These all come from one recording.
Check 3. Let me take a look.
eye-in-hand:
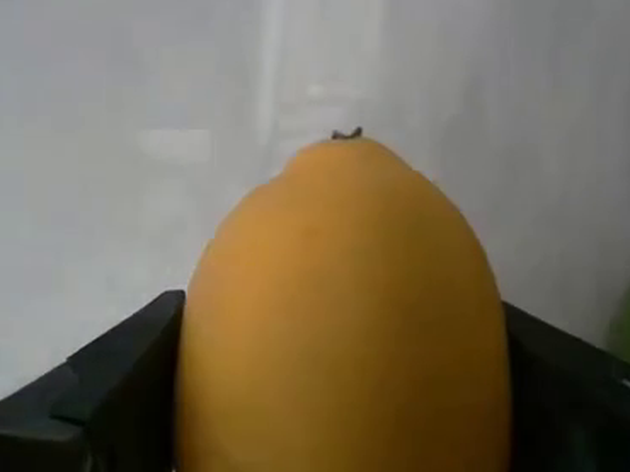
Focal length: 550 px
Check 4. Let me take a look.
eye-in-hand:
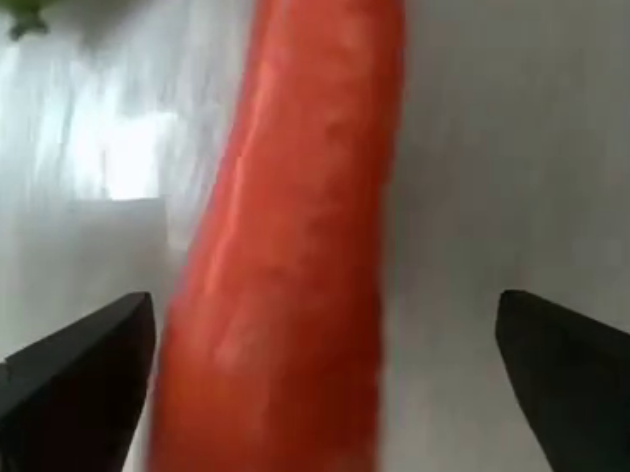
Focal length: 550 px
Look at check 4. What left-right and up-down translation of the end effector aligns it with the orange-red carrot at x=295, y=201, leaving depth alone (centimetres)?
0.6 centimetres to the left and 2.4 centimetres up.

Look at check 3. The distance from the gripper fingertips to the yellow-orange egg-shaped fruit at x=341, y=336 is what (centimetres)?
3.7 centimetres.

